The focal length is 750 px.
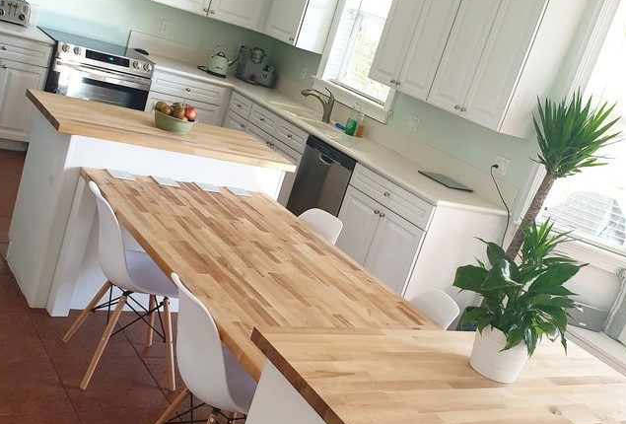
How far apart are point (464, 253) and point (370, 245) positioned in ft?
1.92

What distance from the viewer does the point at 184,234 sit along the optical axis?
2952 millimetres

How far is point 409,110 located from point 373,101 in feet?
1.50

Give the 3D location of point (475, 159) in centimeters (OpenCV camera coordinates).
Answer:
(107, -35, 491)

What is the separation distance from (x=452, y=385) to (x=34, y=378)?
1819 millimetres

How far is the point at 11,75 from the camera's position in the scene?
18.0 ft

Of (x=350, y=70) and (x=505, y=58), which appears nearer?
(x=505, y=58)

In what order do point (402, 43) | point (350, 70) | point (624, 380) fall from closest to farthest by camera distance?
point (624, 380), point (402, 43), point (350, 70)

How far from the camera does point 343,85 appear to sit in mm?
6183

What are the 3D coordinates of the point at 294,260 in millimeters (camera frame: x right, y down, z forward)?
(-76, 197, 3026)

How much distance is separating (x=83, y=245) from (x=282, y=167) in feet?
3.61

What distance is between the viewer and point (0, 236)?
422 centimetres

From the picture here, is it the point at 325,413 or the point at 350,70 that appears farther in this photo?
the point at 350,70

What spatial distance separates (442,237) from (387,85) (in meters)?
1.34

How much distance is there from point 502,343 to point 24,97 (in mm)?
4683

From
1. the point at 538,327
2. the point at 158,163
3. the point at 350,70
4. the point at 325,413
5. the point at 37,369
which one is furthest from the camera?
the point at 350,70

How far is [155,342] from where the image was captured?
3.58 m

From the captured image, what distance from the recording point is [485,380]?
202 centimetres

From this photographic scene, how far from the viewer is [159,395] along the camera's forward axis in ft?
10.3

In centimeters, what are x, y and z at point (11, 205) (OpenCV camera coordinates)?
(-192, -4, 475)

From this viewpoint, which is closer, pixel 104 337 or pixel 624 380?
pixel 624 380

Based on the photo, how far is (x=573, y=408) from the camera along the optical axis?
2020mm

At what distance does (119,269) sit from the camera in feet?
9.80
